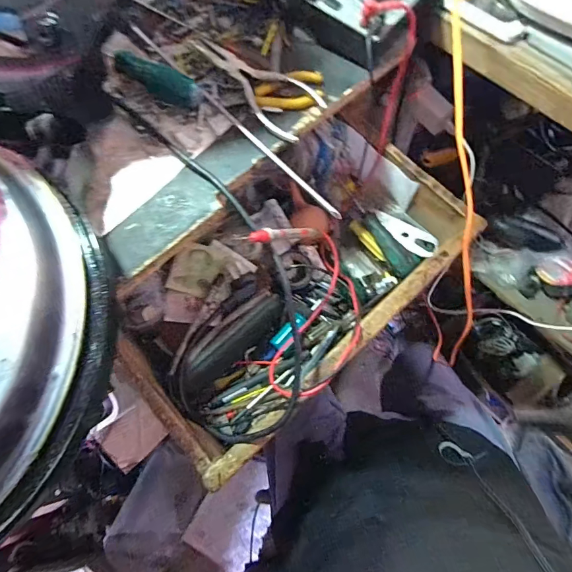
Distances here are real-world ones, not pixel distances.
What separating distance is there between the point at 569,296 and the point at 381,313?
45.1cm

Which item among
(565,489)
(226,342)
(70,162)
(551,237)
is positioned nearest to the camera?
(70,162)

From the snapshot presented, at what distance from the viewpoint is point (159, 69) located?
39.1cm

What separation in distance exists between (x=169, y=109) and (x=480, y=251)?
58.4 cm

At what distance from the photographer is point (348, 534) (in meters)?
0.576

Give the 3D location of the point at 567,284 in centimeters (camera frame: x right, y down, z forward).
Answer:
(46.1, -0.2, 65.7)

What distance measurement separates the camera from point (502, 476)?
560mm

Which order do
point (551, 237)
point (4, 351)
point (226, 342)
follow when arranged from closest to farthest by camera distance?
point (4, 351) → point (226, 342) → point (551, 237)

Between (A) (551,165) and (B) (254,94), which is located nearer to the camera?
(B) (254,94)

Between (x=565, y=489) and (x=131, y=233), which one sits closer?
(x=131, y=233)

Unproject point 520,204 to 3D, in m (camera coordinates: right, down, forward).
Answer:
(0.409, -0.141, 0.700)

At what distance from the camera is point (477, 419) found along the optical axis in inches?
24.62

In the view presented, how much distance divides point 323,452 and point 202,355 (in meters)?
0.286

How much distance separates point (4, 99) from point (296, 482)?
578mm

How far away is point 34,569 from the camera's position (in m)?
0.850

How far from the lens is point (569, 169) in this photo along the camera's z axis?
26.44 inches

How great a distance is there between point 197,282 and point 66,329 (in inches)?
8.28

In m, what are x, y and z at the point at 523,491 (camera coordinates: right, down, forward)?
(0.323, 0.279, 0.545)

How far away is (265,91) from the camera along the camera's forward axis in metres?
0.397

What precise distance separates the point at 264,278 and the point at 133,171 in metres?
0.205

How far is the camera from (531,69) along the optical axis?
0.392 metres

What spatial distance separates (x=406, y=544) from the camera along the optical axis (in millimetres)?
567

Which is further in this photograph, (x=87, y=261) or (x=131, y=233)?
(x=131, y=233)
